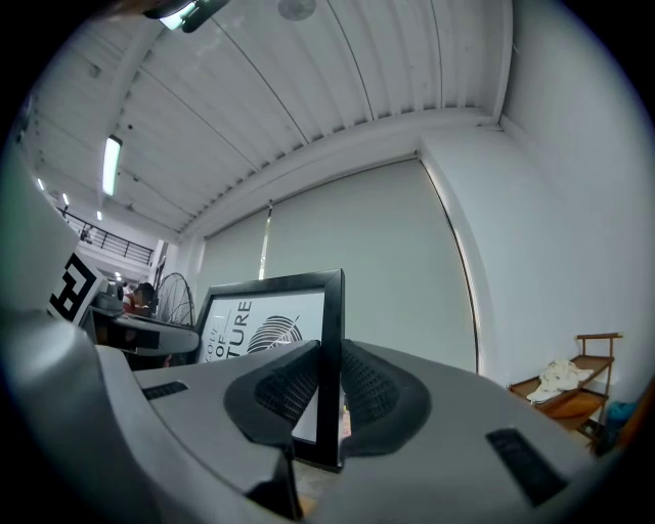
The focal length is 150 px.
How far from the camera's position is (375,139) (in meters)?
1.25

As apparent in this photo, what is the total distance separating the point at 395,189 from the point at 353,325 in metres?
1.23

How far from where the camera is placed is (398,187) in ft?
4.18

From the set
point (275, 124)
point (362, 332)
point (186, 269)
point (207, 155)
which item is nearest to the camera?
point (362, 332)

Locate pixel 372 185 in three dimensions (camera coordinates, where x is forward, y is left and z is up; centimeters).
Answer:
(138.8, -41.0, 75.3)

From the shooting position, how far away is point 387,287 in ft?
3.59

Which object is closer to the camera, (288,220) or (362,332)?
(362,332)

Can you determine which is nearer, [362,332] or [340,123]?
[362,332]

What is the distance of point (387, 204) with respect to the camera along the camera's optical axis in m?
1.27

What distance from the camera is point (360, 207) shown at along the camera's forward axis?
4.496 feet

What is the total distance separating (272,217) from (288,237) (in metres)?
0.45

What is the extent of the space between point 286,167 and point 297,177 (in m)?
0.17

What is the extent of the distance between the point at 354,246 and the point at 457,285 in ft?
2.77

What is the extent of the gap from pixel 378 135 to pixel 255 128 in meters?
1.28

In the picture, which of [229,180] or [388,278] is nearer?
[388,278]

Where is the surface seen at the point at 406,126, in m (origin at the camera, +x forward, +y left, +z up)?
(1.096, -0.731, 1.301)

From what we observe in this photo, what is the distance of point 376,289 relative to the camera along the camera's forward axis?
44.19 inches

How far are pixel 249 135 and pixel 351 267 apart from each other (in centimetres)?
179.9

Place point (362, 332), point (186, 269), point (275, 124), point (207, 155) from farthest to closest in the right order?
point (186, 269)
point (207, 155)
point (275, 124)
point (362, 332)

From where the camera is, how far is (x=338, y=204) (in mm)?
1477

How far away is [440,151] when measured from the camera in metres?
0.99

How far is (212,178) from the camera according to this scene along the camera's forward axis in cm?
174.2

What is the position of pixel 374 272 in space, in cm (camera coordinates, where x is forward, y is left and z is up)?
(116.3, -34.0, -7.6)
